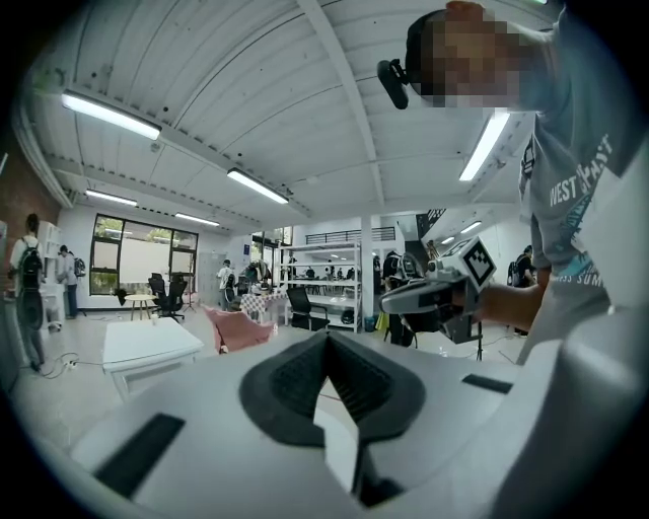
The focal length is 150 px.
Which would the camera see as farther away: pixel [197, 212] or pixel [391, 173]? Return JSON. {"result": "pixel [197, 212]"}
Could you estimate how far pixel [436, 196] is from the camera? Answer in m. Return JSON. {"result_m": 2.70}
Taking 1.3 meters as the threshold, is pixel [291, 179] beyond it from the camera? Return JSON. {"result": true}
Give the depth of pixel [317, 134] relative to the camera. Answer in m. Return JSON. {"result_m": 1.52}
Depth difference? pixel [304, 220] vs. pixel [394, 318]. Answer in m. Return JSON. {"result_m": 2.31}
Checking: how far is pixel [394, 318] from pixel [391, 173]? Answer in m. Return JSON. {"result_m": 2.22}
